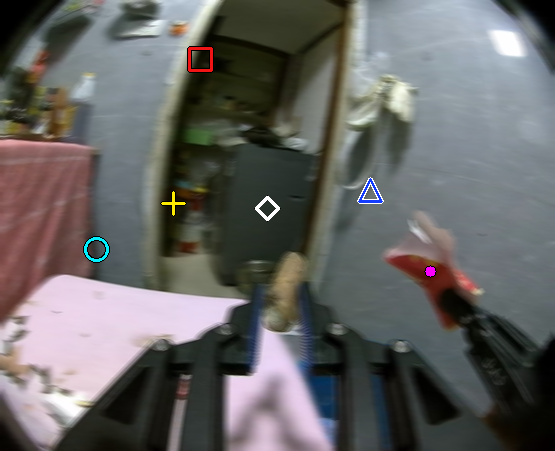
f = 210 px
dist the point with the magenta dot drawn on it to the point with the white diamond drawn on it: 43.1 in.
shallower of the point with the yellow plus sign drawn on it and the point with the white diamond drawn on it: The point with the white diamond drawn on it.
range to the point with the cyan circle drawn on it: 22.7 in.
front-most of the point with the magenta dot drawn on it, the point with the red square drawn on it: The point with the magenta dot drawn on it.
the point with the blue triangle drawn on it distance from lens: 33.1 in.
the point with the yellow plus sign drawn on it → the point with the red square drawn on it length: 45.1 in.
